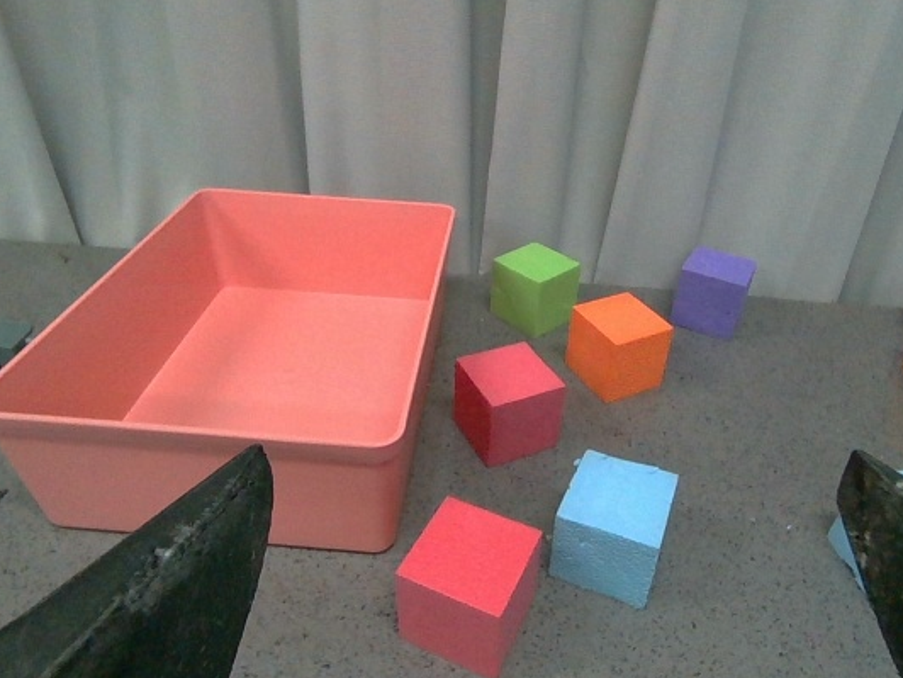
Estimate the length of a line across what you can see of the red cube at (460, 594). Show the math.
Physical span: about 8.0 cm
Edge pixels: (435, 653), (496, 514)
Span in pixels = sqrt((496 - 435)^2 + (653 - 514)^2) = 152 px
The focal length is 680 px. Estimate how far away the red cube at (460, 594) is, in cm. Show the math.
Depth = focal length * physical span / span in pixels = 680 * 8.0 / 152 = 35.8 cm
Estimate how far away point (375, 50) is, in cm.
62.1
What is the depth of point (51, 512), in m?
0.41
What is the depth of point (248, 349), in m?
0.59
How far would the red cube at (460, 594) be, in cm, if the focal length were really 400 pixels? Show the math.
Depth = focal length * physical span / span in pixels = 400 * 8.0 / 152 = 21.1 cm
